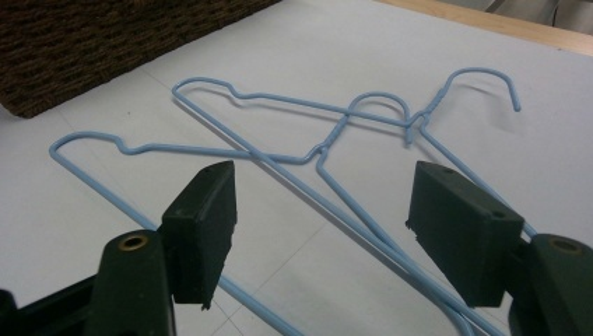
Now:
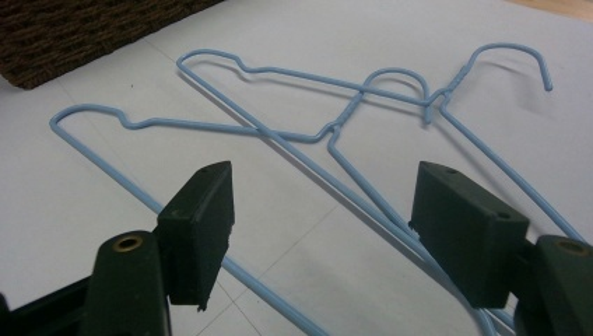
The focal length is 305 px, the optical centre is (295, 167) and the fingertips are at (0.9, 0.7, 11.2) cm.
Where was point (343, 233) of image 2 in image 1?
[331, 249]
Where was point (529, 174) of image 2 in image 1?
[503, 189]
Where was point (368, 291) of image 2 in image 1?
[356, 305]
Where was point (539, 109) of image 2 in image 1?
[510, 128]
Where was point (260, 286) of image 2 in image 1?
[254, 302]
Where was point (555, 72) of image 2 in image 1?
[525, 93]
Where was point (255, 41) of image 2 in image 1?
[246, 68]
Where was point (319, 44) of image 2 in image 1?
[307, 70]
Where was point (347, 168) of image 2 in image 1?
[335, 187]
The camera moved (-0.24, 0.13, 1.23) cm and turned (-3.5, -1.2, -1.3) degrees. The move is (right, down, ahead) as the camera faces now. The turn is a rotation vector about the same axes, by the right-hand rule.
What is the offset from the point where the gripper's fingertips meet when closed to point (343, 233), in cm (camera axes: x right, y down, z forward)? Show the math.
Same point in image 1: (331, 249)
Lens distortion: small
With the camera's turn undone = (331, 249) rotated by (3.5, 1.2, 1.3) degrees = (335, 230)
Disparity in x = 335 − 343 = -8 px, too small to triangulate
Estimated depth ≈ 17.2 cm
Right of the camera = (x − centre x) × depth / focal length = (343 − 295) × 17.2 / 305 = 2.7 cm
Down from the camera = (y − centre y) × depth / focal length = (233 − 167) × 17.2 / 305 = 3.7 cm
From the fingertips = (right, down, depth) − fingertips = (2.7, 3.7, 17.2) − (0.9, 0.7, 11.2) = (1.8, 3.0, 6.0) cm
Between the fingers? no
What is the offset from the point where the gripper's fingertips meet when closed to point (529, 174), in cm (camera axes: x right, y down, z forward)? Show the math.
Same point in image 1: (503, 189)
Lens distortion: small
With the camera's turn undone = (503, 189) rotated by (3.5, 1.2, 1.3) degrees = (511, 175)
Disparity in x = 511 − 529 = -18 px
Pixels from centre = 511 − 295 = 216 px
Depth = (focal length × move right − pixels from centre × move ahead) / disparity = (305 × (-0.24) − 216 × 1.23) / (-18) = (-73.2 − 265.68) / (-18) = -338.88 / (-18) = 18.8 cm
Right of the camera ≈ 14.6 cm
Down from the camera ≈ 0.4 cm
From the fingertips = (right, down, depth) − fingertips = (14.6, 0.4, 18.8) − (0.9, 0.7, 11.2) = (13.7, -0.3, 7.6) cm
Between the fingers? no
